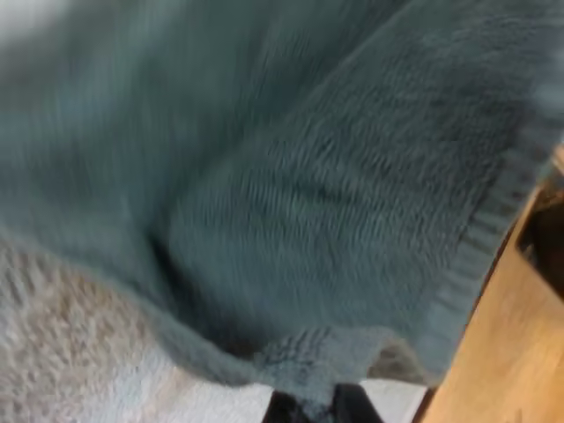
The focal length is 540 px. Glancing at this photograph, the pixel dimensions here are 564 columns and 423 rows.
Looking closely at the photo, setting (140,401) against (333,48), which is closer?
(140,401)

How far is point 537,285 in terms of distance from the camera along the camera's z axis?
1.383 feet

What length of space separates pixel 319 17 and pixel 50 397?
0.236 meters

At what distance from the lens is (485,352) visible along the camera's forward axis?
381 mm

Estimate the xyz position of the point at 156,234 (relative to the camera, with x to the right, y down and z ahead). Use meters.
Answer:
(-0.065, 0.007, 0.256)

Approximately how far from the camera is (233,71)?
295 millimetres

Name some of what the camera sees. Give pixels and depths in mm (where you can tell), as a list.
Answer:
- wooden tabletop [502, 353]
- towel [335, 203]
- mat [53, 353]: 239 mm

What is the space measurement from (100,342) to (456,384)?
9.28 inches

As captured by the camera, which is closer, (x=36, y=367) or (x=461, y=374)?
(x=36, y=367)

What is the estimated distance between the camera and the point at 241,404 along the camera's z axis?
0.914 feet

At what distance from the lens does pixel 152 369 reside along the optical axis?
259 mm

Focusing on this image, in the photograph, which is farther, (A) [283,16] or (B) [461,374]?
(B) [461,374]

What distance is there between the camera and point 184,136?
0.907 ft

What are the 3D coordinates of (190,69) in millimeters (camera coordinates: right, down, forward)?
(-54, -80, 285)

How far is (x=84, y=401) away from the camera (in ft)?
0.794

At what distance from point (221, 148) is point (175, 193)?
0.035 metres

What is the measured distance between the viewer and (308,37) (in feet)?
0.991

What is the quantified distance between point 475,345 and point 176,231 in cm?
23.6
